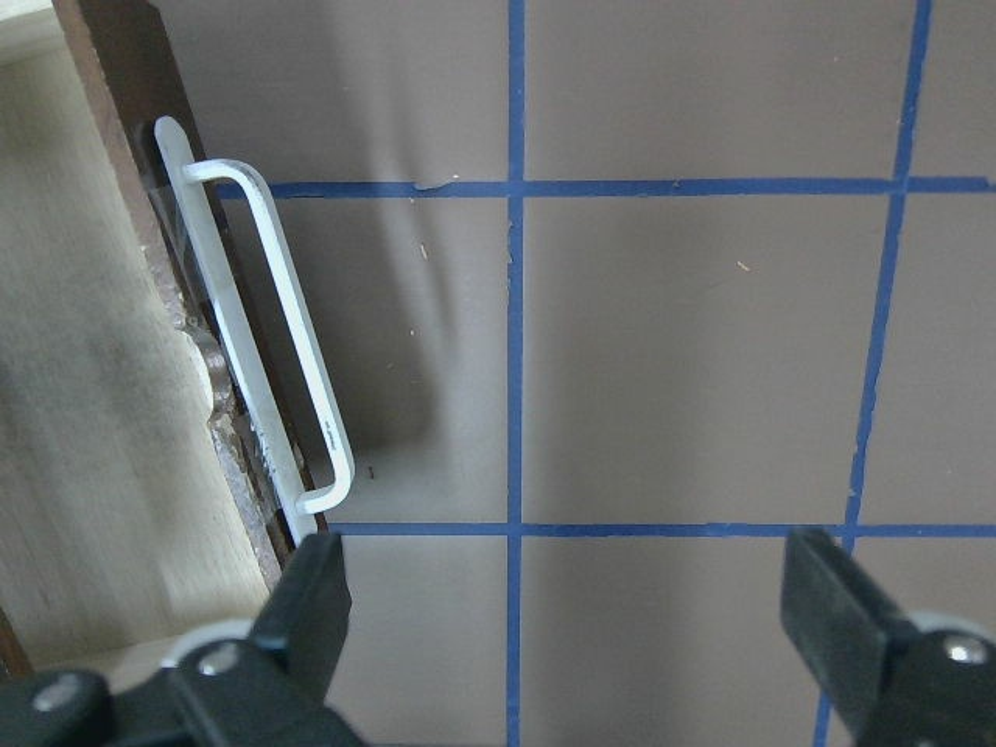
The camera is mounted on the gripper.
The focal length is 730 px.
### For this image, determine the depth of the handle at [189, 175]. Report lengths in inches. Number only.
12.0

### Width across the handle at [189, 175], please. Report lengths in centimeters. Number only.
3.8

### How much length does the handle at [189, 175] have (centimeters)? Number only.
16.4

